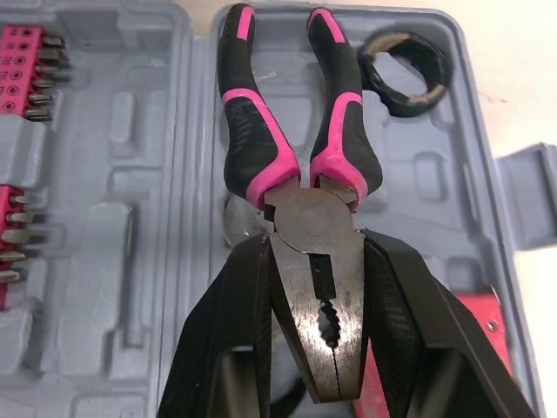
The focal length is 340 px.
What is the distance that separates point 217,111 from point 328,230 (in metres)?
0.09

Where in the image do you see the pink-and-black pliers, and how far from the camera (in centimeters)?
[250, 139], 10.5 centimeters

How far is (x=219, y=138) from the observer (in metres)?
0.15

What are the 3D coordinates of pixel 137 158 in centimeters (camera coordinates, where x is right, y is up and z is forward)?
(-6.3, 2.1, 14.6)

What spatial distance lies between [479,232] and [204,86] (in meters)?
0.14

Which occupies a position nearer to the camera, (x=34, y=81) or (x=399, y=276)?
(x=399, y=276)

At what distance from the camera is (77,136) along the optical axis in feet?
0.49

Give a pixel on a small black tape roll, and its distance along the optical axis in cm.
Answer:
[402,74], 16.8 cm

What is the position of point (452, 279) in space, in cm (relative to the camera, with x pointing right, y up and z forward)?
(7.0, -3.0, 14.0)

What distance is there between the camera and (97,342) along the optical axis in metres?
0.12

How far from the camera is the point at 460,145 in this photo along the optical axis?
0.510 ft

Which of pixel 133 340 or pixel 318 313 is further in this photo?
pixel 133 340

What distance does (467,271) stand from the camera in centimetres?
14.1

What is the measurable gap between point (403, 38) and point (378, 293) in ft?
0.47

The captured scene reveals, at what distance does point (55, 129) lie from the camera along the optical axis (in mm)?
148

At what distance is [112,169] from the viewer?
0.14m

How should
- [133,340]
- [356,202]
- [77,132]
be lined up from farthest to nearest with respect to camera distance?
[77,132]
[133,340]
[356,202]

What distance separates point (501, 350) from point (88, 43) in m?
0.22

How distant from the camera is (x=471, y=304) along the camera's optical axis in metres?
0.13
